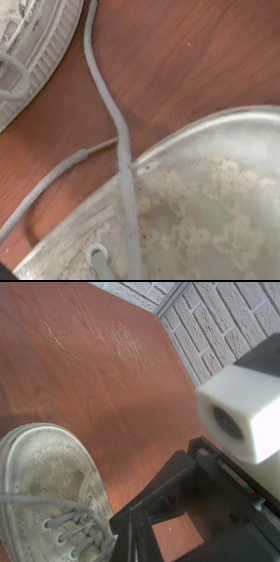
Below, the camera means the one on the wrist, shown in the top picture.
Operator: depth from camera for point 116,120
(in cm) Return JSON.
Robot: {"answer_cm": 21.3}
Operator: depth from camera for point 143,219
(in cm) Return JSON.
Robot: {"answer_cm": 14.4}
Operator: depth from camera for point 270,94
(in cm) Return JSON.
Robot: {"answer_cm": 20.3}
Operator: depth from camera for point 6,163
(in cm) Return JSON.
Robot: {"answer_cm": 21.9}
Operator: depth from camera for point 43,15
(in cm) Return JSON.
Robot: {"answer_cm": 22.1}
